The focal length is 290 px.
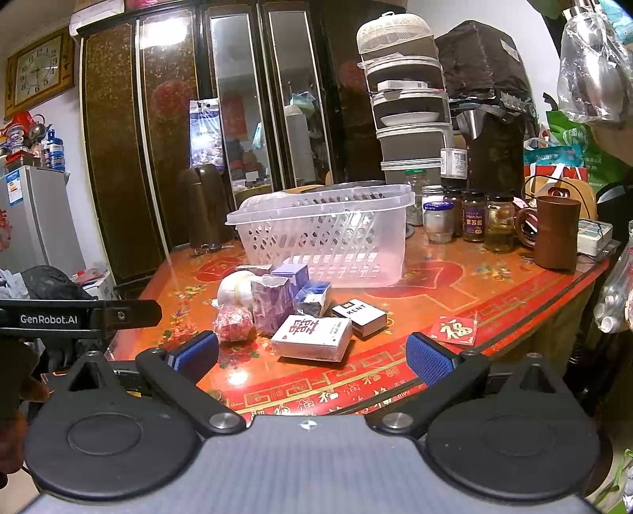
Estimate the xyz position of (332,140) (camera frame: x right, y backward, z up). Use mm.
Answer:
(102, -1479, 661)

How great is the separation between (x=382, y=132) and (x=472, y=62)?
64.9cm

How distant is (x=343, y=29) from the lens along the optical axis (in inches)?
50.74

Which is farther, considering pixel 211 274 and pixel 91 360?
pixel 211 274

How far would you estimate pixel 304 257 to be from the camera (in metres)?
0.441

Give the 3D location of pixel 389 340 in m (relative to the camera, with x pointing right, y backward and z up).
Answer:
(0.082, -0.305, -0.083)

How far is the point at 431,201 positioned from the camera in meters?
0.639

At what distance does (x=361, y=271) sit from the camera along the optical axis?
0.420 metres

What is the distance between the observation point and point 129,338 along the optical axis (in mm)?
383

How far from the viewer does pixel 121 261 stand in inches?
49.53

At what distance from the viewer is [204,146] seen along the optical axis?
120.5cm

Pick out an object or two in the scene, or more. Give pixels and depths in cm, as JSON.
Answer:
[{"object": "brown mug", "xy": [554, 233], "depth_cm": 35.0}, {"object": "red fu envelope", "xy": [454, 328], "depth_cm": 29.8}]

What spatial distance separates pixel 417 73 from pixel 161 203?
1.212m

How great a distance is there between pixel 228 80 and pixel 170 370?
1.537 metres

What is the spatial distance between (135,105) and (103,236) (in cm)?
66.3

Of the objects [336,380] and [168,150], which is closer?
[336,380]

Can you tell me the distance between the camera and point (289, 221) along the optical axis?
0.416 metres

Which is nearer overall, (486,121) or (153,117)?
(486,121)
